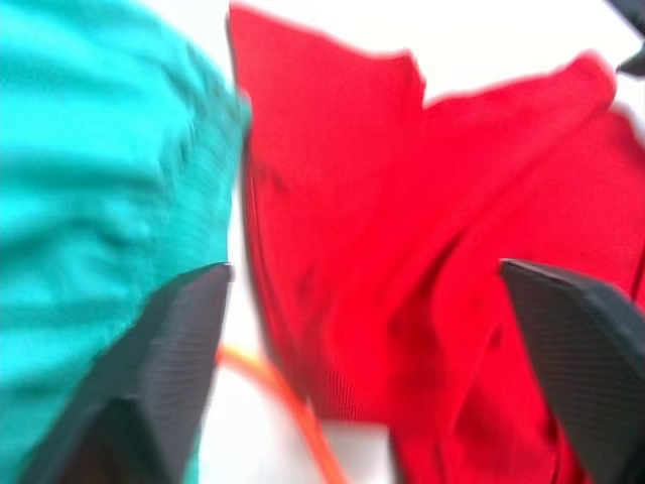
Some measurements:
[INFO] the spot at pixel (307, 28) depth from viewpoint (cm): 21.9
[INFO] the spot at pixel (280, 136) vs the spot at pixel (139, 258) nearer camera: spot at pixel (139, 258)
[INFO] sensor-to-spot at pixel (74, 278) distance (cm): 10.1
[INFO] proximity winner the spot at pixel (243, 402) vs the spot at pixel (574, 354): spot at pixel (574, 354)
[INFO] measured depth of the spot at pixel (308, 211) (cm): 16.7
